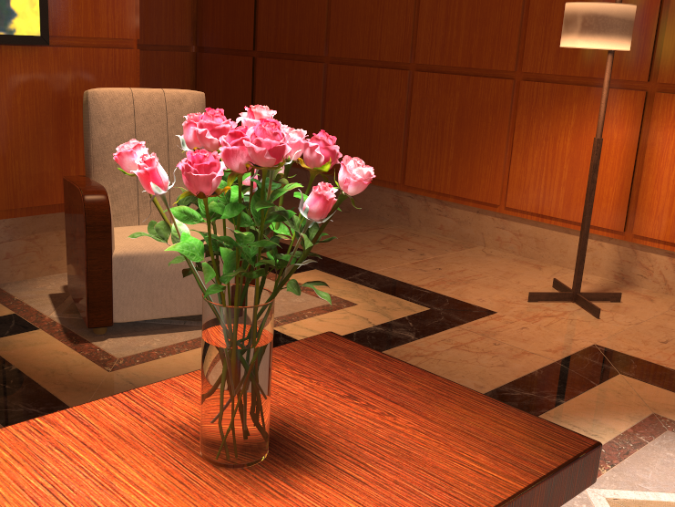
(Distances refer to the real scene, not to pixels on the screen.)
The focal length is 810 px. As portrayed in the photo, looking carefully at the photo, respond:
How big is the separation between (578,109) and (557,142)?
218 mm

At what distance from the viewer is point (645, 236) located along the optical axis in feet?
14.3

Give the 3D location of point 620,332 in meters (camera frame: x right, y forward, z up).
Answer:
(1.30, 3.75, -0.36)

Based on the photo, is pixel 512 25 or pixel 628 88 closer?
pixel 628 88

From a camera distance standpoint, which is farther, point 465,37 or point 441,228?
point 441,228

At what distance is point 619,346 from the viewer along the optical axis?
11.7ft

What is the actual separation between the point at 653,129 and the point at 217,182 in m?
3.68

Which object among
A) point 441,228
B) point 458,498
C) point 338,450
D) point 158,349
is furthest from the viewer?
point 441,228

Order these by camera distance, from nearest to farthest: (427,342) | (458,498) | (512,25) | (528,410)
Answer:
(458,498) < (528,410) < (427,342) < (512,25)

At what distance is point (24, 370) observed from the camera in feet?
9.57

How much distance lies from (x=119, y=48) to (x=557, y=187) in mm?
2530

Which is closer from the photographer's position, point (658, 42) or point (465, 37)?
point (658, 42)

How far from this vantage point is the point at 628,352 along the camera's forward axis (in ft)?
11.5

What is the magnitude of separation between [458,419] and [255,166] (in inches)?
28.3

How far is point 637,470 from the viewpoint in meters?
2.51

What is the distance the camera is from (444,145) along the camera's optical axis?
17.1ft

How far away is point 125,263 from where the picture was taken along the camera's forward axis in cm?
324

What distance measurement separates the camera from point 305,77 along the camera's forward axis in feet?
19.7

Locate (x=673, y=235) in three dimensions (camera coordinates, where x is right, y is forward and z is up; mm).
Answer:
(1746, 4265, 92)

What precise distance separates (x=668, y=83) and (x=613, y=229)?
0.81 m

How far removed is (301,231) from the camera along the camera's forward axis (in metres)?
1.28

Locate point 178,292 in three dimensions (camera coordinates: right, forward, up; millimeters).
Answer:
(-669, 3362, -162)

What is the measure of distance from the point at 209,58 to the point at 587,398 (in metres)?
4.79
